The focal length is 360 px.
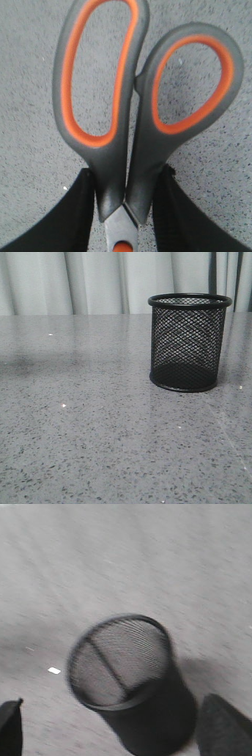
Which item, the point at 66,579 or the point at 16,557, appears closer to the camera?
the point at 66,579

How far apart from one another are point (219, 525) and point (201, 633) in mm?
187

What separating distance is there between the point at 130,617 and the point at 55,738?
157 mm

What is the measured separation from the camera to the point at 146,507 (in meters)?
0.595

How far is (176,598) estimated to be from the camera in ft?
1.425

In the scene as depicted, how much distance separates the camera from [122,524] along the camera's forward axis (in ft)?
1.924

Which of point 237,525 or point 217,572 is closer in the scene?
point 217,572

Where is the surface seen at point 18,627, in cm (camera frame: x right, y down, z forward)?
(-15.3, -0.4, 50.7)

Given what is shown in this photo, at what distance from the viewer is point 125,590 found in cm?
47.8

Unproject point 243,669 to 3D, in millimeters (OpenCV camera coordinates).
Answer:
(110, 37, 343)

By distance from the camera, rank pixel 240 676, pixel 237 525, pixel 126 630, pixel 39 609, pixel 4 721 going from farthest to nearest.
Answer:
pixel 39 609 > pixel 237 525 > pixel 240 676 > pixel 126 630 > pixel 4 721

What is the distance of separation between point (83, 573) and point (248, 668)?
291 millimetres

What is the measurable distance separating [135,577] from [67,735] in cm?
22.9

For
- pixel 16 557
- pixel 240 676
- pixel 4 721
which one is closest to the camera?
pixel 4 721

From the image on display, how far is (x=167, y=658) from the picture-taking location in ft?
0.858

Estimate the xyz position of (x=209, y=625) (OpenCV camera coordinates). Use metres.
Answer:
(0.089, -0.005, 0.391)

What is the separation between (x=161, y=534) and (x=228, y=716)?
46.4cm

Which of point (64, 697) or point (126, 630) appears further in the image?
point (64, 697)

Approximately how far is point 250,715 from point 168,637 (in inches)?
4.14

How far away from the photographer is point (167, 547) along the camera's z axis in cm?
50.5

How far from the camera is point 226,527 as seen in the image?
0.488 m

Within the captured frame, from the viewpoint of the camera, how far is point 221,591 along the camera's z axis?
416mm

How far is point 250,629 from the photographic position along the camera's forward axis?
369 millimetres
